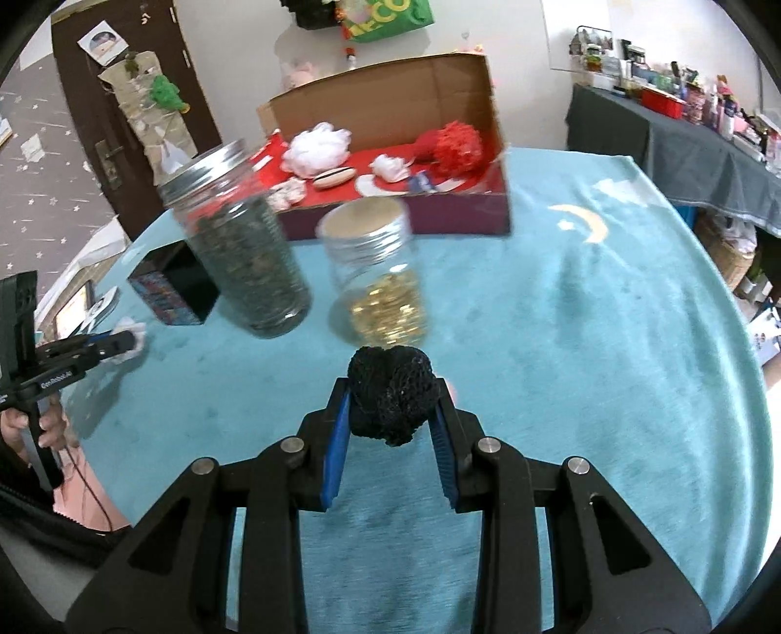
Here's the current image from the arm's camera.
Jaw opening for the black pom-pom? 3.1 centimetres
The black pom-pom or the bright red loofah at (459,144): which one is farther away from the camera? the bright red loofah
